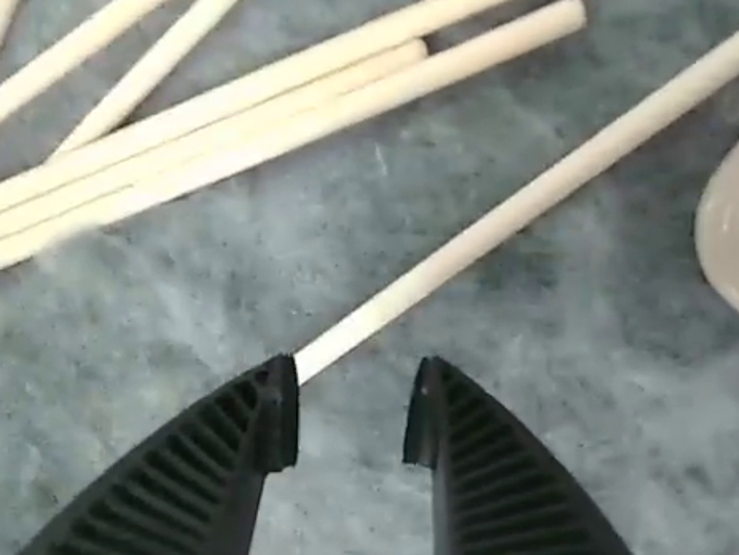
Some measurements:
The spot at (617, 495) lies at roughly 150 millimetres from the camera.
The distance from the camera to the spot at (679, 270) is 139 millimetres.
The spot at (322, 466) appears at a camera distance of 165 millimetres.
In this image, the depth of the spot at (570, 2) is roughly 132 millimetres.
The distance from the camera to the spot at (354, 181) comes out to 150 millimetres.
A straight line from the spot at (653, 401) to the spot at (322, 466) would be 71 millimetres long.
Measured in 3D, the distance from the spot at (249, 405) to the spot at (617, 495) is 80 millimetres.
